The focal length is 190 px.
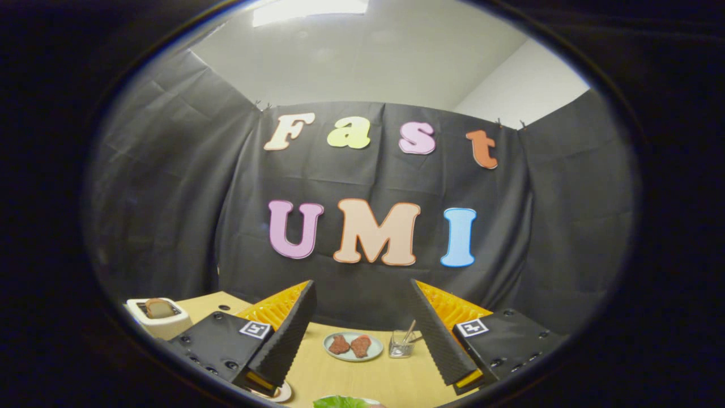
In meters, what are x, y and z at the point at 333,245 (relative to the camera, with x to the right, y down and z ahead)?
(-0.152, 0.180, 0.824)

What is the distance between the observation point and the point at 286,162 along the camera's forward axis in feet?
3.171

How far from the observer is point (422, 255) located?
2.575ft

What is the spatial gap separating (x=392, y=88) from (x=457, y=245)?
232.1cm

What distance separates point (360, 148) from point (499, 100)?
175.5 centimetres

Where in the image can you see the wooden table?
(362, 377)

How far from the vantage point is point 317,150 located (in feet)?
3.157

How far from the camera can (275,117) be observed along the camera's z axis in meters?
1.101

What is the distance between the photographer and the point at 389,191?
33.85 inches

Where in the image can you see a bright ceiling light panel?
[308,8]

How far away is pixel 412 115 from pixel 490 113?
1.252 m

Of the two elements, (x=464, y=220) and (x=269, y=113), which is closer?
(x=464, y=220)

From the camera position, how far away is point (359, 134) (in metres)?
0.967

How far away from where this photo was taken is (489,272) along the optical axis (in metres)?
0.733

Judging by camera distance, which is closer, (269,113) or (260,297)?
(260,297)

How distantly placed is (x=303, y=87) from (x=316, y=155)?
178.9 cm

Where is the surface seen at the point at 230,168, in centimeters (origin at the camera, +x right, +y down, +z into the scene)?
(-90.0, -32.2, 95.5)

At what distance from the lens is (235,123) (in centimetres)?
96.2

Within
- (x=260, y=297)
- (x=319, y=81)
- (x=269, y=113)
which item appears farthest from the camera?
(x=319, y=81)
